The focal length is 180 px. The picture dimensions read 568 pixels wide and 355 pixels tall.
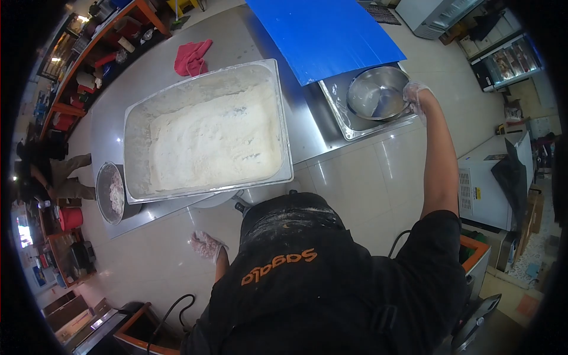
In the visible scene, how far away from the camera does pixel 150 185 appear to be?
0.524 meters

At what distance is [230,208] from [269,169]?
0.999 m

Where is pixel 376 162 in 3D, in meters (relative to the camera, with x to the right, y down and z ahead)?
(0.765, -0.153, 1.464)

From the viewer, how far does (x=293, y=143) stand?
1.830ft

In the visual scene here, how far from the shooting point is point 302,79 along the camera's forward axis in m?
0.444

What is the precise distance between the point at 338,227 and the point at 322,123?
330 mm

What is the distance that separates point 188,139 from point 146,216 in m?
0.366

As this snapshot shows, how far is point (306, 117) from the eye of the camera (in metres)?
0.549

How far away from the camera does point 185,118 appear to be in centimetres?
53.3

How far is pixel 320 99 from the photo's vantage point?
55.7cm

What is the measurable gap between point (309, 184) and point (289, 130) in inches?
35.50

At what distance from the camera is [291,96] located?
54.6 cm

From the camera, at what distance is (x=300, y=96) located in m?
0.545

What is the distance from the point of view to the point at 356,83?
0.504 meters

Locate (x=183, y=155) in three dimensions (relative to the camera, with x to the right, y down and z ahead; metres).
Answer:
(-0.347, -0.080, 0.525)

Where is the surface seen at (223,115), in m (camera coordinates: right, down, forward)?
(-0.214, -0.210, 0.543)

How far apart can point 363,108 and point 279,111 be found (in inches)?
10.81
